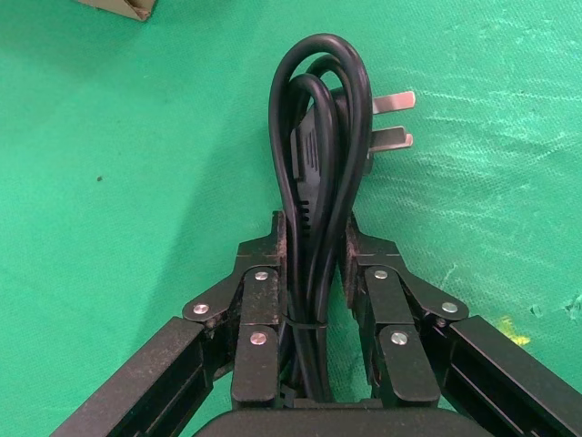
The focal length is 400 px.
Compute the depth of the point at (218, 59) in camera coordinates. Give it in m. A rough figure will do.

It's 0.18 m away.

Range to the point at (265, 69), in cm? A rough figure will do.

The point at (265, 69) sits about 18 cm away.

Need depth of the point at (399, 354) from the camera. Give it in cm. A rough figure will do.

Maybe 9 cm.

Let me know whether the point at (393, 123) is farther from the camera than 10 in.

No.

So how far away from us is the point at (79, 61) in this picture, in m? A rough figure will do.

It's about 0.20 m away.

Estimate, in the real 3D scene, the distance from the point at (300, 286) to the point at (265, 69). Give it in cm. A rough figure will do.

Straight line: 10 cm.

